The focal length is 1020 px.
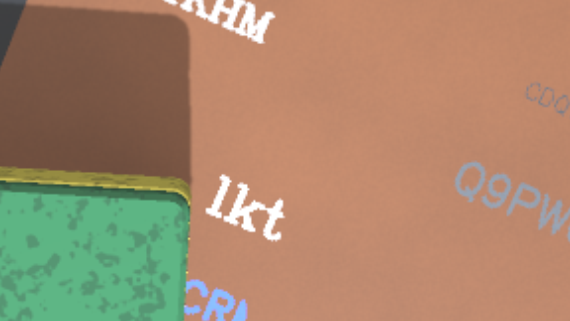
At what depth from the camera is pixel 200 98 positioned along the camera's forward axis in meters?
0.18

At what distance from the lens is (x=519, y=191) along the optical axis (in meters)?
0.19

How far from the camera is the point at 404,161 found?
7.45 inches

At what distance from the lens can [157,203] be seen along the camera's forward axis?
0.16 m

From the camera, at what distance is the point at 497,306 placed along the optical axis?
193mm

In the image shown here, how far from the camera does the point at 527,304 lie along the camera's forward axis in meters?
0.19

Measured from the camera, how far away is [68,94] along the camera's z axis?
0.601 feet

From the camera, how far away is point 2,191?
0.16 meters
